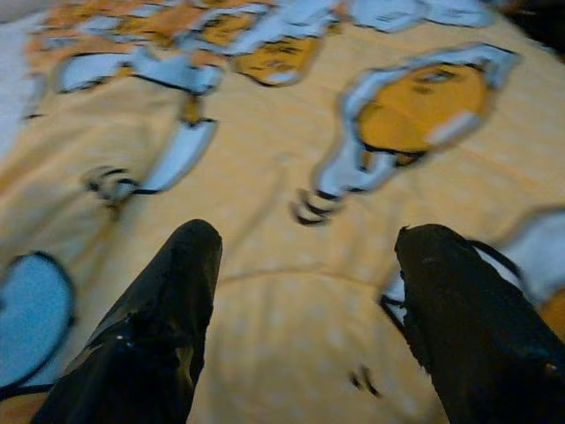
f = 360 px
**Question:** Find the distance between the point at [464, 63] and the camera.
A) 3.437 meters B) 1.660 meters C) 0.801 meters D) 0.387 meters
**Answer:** D)

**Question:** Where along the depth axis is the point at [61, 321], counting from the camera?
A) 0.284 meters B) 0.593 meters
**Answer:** A)

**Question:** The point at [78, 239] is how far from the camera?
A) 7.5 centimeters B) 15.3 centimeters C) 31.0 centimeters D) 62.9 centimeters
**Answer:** C)

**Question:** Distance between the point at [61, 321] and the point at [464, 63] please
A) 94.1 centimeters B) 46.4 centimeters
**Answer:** B)

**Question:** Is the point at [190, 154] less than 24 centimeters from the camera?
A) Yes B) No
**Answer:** B)

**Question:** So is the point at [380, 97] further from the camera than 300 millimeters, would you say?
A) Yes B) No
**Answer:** A)

